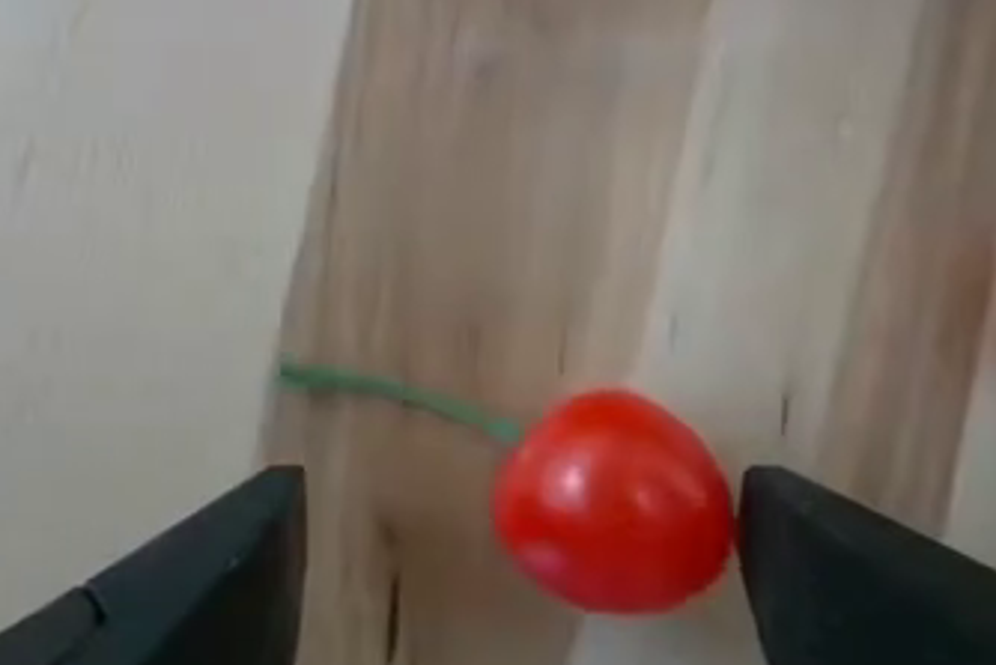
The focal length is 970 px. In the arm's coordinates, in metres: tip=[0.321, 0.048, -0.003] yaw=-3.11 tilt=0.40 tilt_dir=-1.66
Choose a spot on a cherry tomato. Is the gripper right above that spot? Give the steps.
Cherry tomato: at (615, 523)
Where the gripper would land: (544, 517)
Error right in the picture: about 0.007 m
Error up in the picture: about 0.001 m
Picture right, in the arm's axes = (cos(yaw), sin(yaw)) = (cos(-3.11), sin(-3.11)) = (-1.000, -0.032)
Picture up, in the arm's axes = (-sin(yaw), cos(yaw)) = (0.032, -1.000)
Move = error right * picture right + error up * picture up = 0.007 * (-1.000, -0.032) + 0.001 * (0.032, -1.000) = (-0.007, -0.001) m
Goal = tip + move = (0.321, 0.048) + (-0.007, -0.001) = (0.314, 0.047) m
Length of the move = sqrt((-0.007)^2 + (-0.001)^2) = 0.007 m
Lined up (within 0.02 m)? 0.007 < 0.02, so yes
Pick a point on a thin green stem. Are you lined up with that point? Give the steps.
Thin green stem: at (317, 380)
Where the gripper would land: (544, 517)
Error right in the picture: about -0.026 m
Error up in the picture: about 0.016 m
Picture right, in the arm's axes = (cos(yaw), sin(yaw)) = (cos(-3.11), sin(-3.11)) = (-1.000, -0.032)
Picture up, in the arm's axes = (-sin(yaw), cos(yaw)) = (0.032, -1.000)
Move = error right * picture right + error up * picture up = -0.026 * (-1.000, -0.032) + 0.016 * (0.032, -1.000) = (0.027, -0.015) m
Goal = tip + move = (0.321, 0.048) + (0.027, -0.015) = (0.348, 0.033) m
Length of the move = sqrt(0.027^2 + (-0.015)^2) = 0.031 m
Lined up (within 0.02 m)? 0.031 >= 0.02, so no
